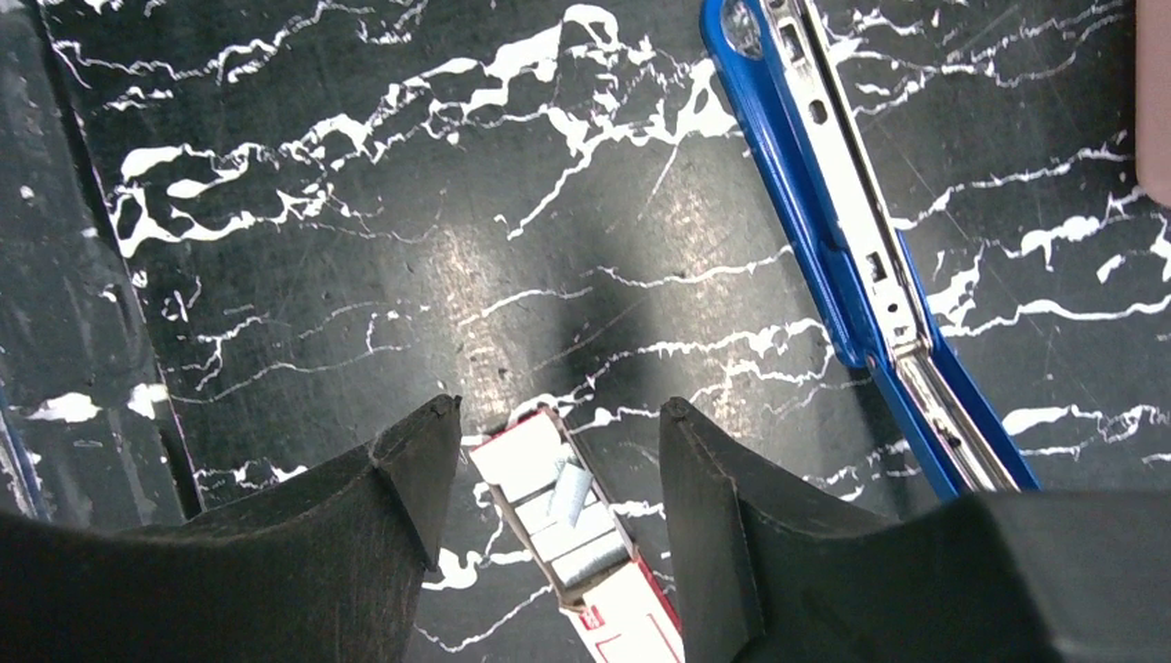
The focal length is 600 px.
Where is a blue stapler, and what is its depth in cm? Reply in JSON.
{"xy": [762, 33], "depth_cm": 19.5}
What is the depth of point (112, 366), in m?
0.25
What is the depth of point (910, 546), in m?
0.04
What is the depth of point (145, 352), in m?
0.25
